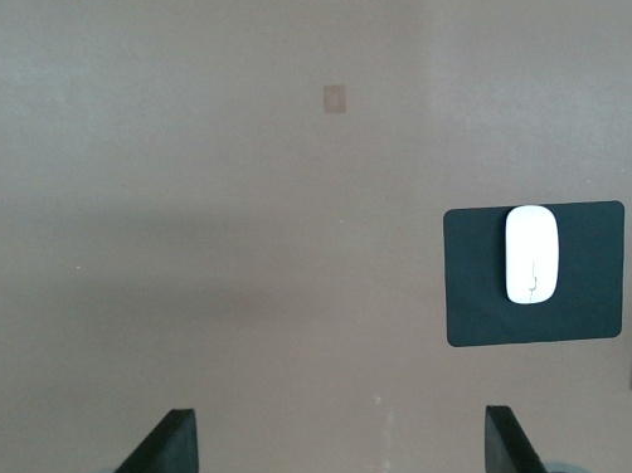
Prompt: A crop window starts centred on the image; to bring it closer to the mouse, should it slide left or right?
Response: right

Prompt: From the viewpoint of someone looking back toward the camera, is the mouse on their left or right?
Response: left

